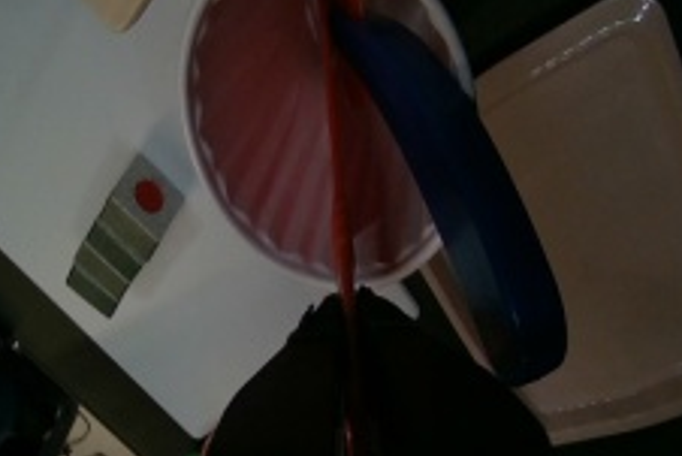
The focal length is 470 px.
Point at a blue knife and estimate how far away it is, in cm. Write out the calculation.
Location: (448, 164)
Opposite edges: (427, 199), (501, 165)
Size in pixels = √((501 − 427)² + (199 − 165)²) = 81 px
Actual size ≈ 2.4 cm
Depth = focal length × actual size / size in pixels = 470 × 2.4 / 81 = 13.9 cm
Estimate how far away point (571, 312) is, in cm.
30.8
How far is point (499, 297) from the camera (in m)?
0.118
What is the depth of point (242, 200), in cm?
19.6
